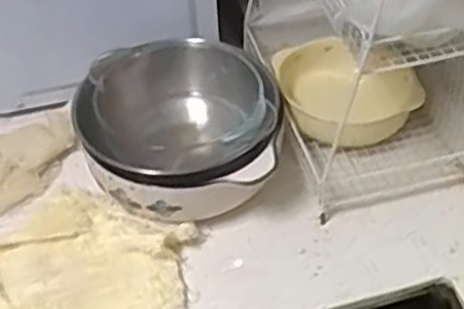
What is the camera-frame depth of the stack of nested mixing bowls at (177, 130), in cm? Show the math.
Edge pixels: (71, 119), (284, 119)
Real span across the view: about 23.6 cm
Apparent span = 284 - 71 = 213 px
Focal length: about 720 px
Distance from the camera = focal length * real span / apparent span = 720 * 23.6 / 213 = 79.8 cm
